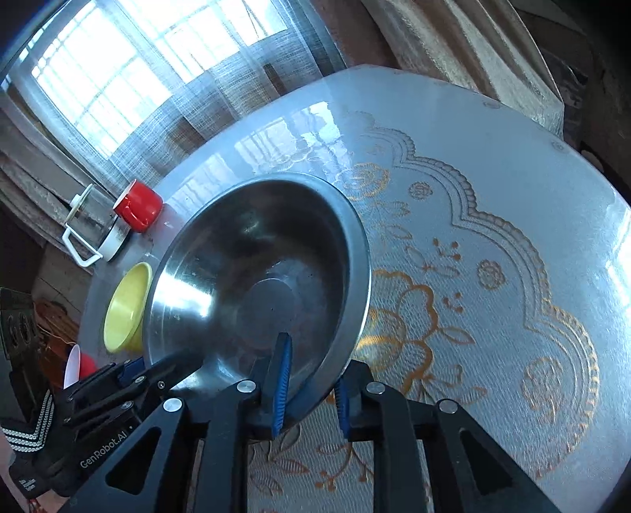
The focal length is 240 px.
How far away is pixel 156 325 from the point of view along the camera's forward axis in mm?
156

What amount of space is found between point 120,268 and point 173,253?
0.366 metres

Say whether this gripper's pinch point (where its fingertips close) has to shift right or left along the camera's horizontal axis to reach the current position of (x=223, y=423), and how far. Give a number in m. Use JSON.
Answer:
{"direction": "left", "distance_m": 0.026}

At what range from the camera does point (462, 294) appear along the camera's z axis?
130mm

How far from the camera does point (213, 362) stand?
0.518ft

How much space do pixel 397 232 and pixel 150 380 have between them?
19.2 centimetres

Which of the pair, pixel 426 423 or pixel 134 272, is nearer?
pixel 426 423

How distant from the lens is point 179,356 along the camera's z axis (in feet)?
0.426

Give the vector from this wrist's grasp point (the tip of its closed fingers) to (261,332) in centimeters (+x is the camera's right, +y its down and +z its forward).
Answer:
(-3.4, 0.3, 3.2)

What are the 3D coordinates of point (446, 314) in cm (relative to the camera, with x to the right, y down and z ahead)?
(8.3, 2.4, 12.9)

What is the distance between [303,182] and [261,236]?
5.6cm

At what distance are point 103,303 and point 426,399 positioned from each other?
557mm

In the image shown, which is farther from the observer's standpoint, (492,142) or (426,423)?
(492,142)

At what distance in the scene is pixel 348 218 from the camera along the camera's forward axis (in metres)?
0.116

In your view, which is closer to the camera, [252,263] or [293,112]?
[252,263]

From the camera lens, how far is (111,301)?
0.797 ft

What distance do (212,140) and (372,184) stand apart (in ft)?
1.738

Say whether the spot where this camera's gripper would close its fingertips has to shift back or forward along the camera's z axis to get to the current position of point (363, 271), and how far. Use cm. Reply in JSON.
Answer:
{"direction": "back", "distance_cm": 2.7}

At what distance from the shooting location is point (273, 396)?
0.244 feet

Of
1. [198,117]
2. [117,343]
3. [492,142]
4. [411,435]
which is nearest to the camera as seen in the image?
[411,435]

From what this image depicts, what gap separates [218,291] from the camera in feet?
0.589

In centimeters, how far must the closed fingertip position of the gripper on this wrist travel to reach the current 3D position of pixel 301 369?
2.1

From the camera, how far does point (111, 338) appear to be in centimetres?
21.4

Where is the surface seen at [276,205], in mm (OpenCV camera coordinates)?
(-23, -48, 162)

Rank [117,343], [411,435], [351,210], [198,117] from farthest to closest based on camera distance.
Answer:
[198,117], [117,343], [351,210], [411,435]

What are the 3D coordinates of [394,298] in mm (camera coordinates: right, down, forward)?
(55, 15, 149)

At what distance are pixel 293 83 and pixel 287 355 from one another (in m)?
0.906
